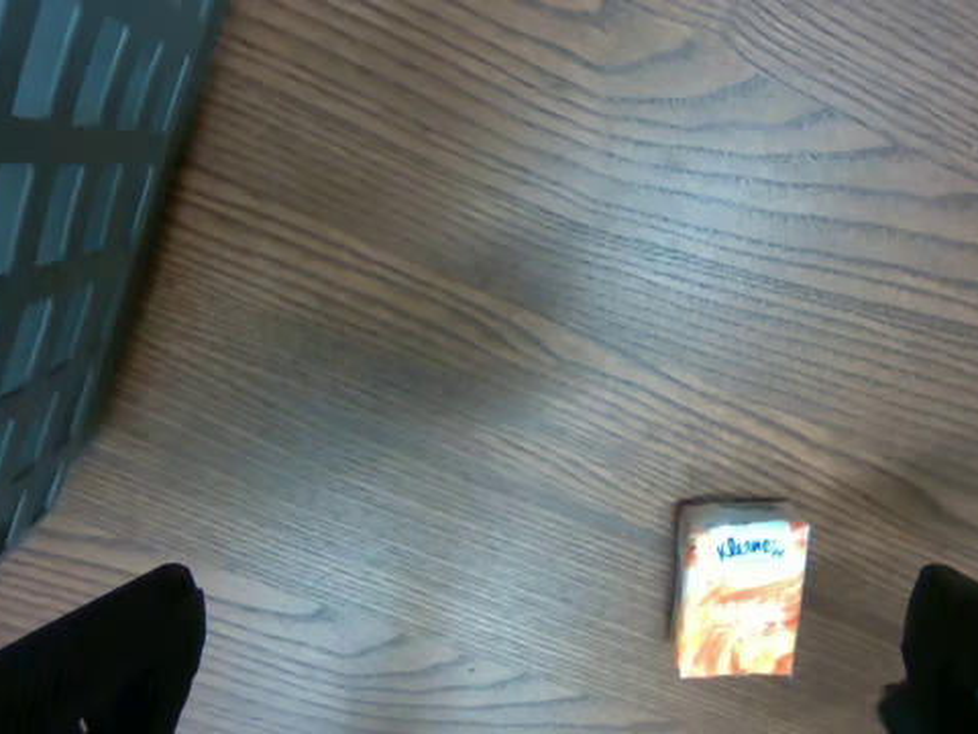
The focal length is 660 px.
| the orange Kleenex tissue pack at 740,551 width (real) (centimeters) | 5.3 |
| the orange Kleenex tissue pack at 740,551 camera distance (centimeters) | 27.8 |
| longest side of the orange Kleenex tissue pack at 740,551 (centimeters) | 7.4 |
